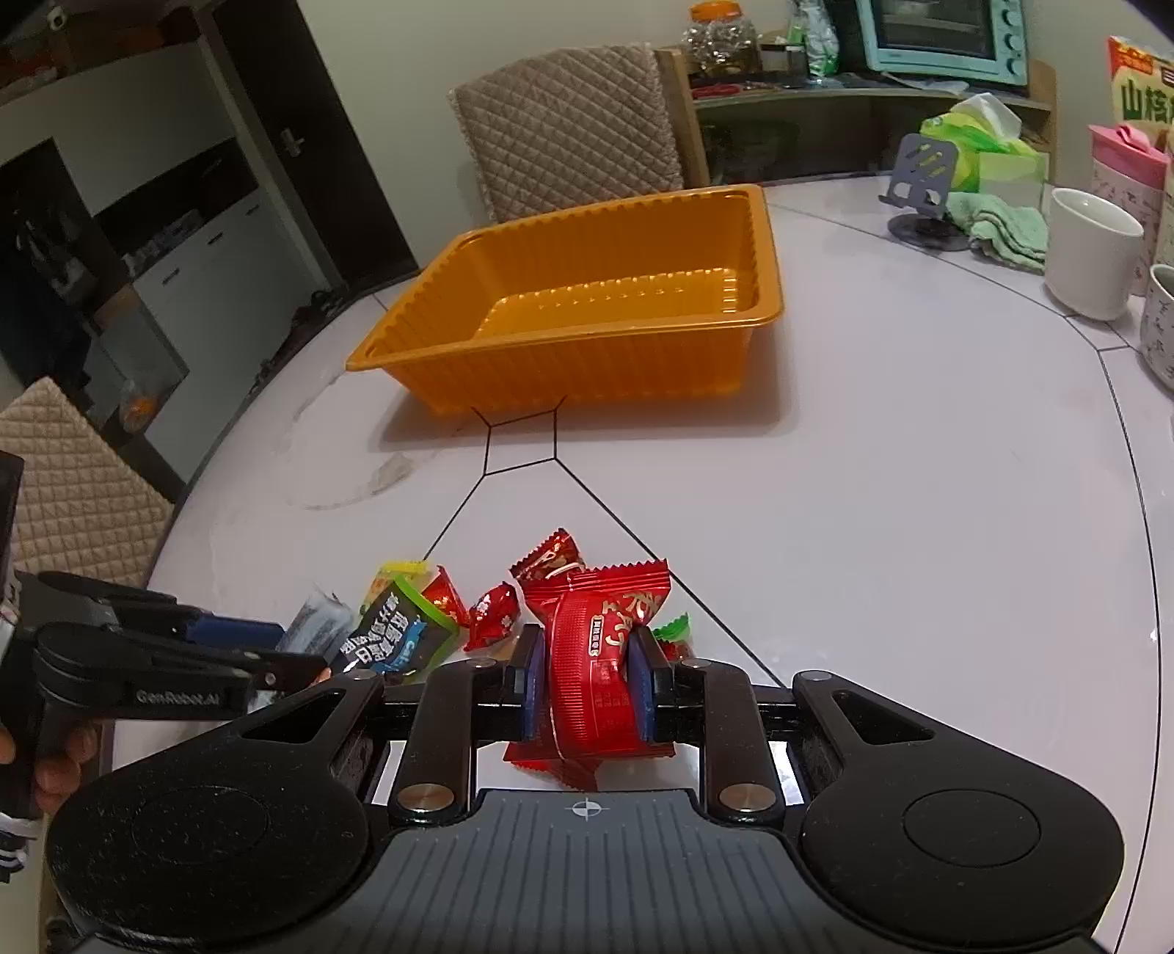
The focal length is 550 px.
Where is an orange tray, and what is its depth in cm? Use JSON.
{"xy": [646, 296], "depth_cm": 41.4}
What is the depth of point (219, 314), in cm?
199.1
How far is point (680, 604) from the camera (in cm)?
23.7
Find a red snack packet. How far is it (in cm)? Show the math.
Location: (495, 614)
Opposite edges: (479, 598), (500, 640)
Size in the image = sqrt((500 - 479)^2 + (640 - 598)^2) = 47 px
Actual size ≈ 2.0 cm
Depth = focal length * actual size / size in the image = 550 * 2.0 / 47 = 23.4 cm
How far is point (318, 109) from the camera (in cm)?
209.5
